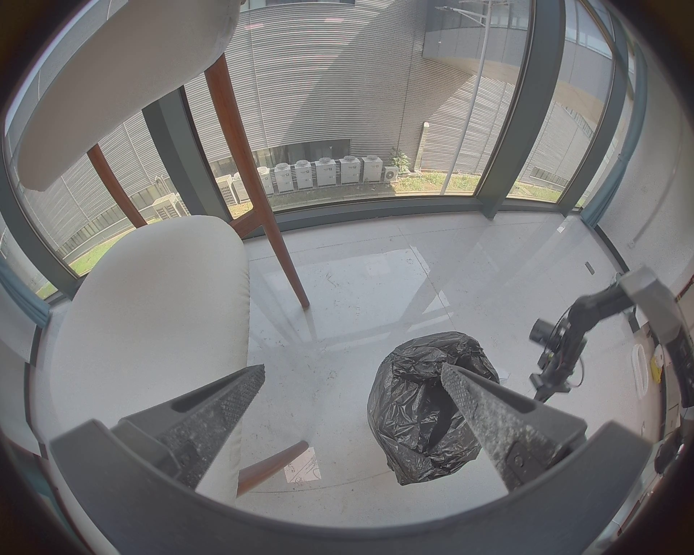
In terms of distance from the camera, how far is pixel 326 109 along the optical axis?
20.47 inches

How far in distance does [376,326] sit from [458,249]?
55.1 centimetres

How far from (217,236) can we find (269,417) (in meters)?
0.49

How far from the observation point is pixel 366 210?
838mm

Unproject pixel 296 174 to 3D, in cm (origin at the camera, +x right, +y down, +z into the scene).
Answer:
(-20.2, -42.3, 69.7)

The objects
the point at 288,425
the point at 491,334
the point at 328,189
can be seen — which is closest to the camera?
the point at 288,425

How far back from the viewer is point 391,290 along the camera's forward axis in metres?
0.66

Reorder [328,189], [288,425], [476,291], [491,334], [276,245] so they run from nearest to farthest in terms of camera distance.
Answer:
[276,245]
[288,425]
[491,334]
[476,291]
[328,189]

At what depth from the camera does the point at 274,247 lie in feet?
1.18

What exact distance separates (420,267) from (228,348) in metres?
0.71

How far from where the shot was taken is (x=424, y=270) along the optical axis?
715 millimetres

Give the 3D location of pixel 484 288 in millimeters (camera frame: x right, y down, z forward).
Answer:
(576, 45, 672)

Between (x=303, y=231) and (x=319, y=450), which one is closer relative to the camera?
(x=319, y=450)

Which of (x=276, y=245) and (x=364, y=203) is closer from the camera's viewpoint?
(x=276, y=245)

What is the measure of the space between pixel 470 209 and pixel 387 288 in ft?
2.63

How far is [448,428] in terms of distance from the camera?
0.727ft

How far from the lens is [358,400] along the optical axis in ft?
1.51

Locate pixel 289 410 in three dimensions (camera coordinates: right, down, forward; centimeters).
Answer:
(-15.3, 35.9, 43.6)

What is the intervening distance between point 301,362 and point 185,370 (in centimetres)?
43.7

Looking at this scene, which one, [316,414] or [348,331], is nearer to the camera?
[316,414]

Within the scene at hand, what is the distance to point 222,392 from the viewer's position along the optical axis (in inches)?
2.38

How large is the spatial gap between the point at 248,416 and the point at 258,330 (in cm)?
26.2

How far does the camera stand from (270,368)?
1.633 feet
